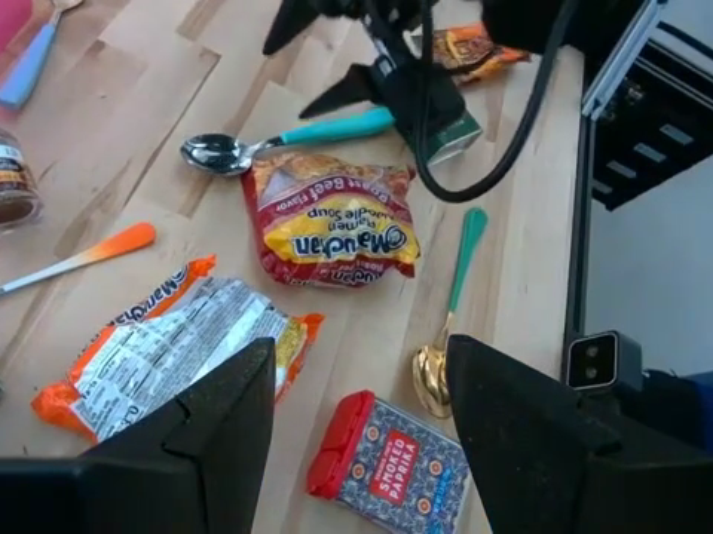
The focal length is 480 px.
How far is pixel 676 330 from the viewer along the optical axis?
1681mm

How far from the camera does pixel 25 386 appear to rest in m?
0.258

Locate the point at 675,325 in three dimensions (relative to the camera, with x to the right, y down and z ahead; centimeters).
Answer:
(106.4, 19.8, 168.8)

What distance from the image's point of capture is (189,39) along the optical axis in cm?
39.6

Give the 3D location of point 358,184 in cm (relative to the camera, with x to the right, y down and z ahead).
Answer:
(0.1, -6.0, 35.1)

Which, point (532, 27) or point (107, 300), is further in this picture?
point (107, 300)

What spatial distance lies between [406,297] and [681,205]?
6.654 feet

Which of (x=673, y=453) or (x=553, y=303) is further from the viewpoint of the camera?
(x=553, y=303)

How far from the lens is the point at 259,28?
43.0 cm

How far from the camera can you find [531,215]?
1.536 ft

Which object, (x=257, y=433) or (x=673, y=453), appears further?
(x=257, y=433)

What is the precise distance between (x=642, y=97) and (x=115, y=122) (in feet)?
2.071

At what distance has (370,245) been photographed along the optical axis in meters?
0.332

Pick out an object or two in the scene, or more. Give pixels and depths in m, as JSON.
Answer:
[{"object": "red-and-yellow ramen noodle packet", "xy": [333, 230], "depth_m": 0.328}, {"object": "brown lid", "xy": [2, 211], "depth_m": 0.266}, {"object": "orange-and-silver snack packet", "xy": [180, 346], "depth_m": 0.263}]

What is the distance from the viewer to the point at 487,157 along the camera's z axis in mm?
476

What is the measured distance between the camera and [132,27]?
0.379m

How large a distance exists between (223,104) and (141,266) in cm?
15.5
